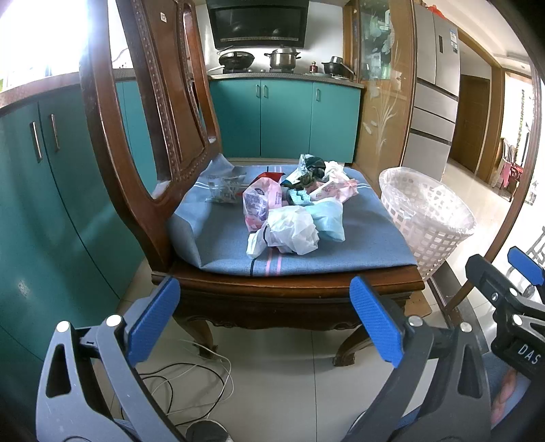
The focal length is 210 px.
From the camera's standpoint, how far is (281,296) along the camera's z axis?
0.26m

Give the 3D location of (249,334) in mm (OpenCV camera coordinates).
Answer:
(-45, 363, 590)

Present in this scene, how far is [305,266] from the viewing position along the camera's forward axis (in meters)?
0.27

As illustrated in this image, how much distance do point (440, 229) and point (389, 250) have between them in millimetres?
122

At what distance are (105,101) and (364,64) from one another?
195.8 cm

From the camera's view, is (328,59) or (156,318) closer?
(156,318)

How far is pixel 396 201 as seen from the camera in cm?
33.9

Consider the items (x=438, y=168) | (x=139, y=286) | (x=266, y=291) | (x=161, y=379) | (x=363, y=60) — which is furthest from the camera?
(x=438, y=168)

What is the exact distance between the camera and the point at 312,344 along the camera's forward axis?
559 mm

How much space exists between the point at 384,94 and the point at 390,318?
1.57m

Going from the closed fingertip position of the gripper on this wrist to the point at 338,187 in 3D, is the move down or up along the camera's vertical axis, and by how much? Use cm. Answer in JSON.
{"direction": "up", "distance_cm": 8.5}

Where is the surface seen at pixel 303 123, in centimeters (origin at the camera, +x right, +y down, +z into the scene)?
(33.2, -79.5, 159.9)

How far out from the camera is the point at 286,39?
4.796 feet

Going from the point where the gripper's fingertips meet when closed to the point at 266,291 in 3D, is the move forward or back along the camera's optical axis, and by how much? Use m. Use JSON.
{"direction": "forward", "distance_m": 0.133}

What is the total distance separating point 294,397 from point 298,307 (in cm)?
39.3

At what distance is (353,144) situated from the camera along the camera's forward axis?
1.67 m

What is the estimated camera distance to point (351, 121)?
1550 mm

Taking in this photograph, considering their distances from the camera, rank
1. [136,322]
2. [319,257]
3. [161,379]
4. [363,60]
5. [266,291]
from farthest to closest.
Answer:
1. [363,60]
2. [161,379]
3. [319,257]
4. [266,291]
5. [136,322]

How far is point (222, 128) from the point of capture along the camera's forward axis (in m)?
1.64

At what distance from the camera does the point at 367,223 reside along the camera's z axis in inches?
14.11

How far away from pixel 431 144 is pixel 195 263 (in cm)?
214.0

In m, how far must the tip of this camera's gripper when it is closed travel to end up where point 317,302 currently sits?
0.17

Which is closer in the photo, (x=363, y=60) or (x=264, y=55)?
(x=363, y=60)

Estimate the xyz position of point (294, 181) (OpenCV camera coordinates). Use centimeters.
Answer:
(7.0, -8.5, 46.4)

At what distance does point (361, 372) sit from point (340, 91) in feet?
5.96

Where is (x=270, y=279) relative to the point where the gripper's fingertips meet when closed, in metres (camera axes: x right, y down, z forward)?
(0.009, 0.046, 0.140)

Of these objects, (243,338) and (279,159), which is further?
(279,159)
